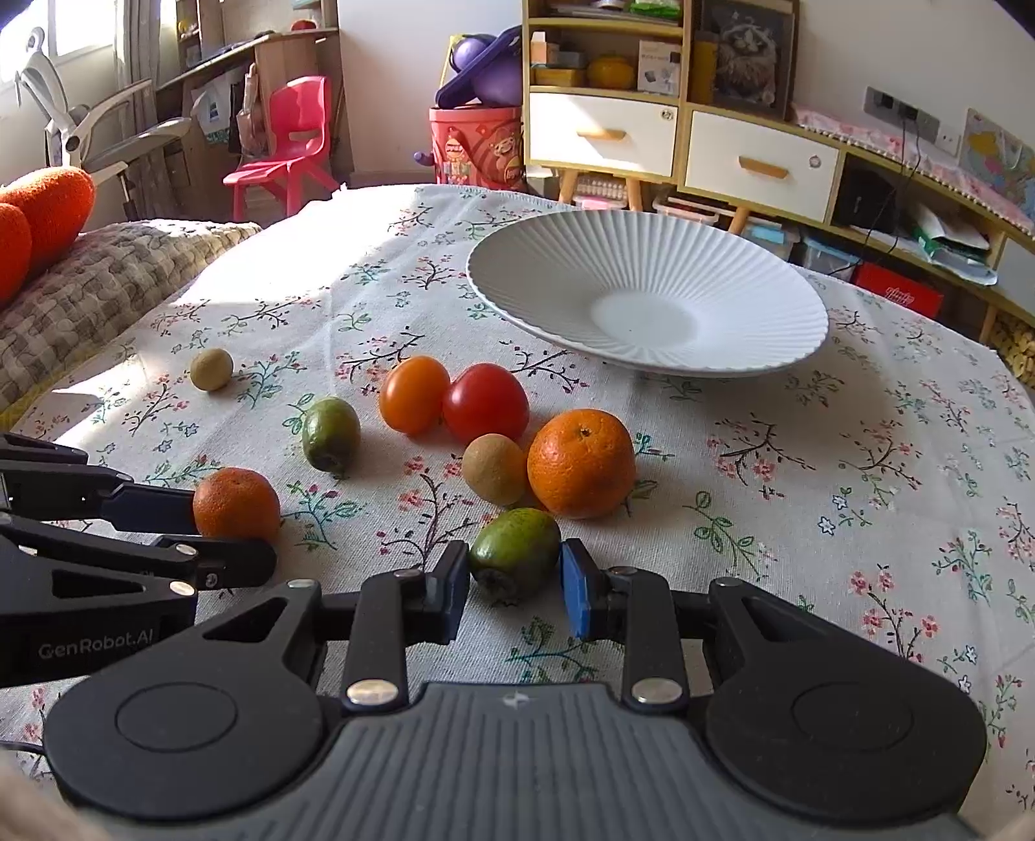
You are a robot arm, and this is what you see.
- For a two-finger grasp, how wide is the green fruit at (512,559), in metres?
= 0.032
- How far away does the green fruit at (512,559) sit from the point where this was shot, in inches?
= 5.7
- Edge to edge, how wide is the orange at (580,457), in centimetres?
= 4.0
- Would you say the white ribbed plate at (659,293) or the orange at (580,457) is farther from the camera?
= white ribbed plate
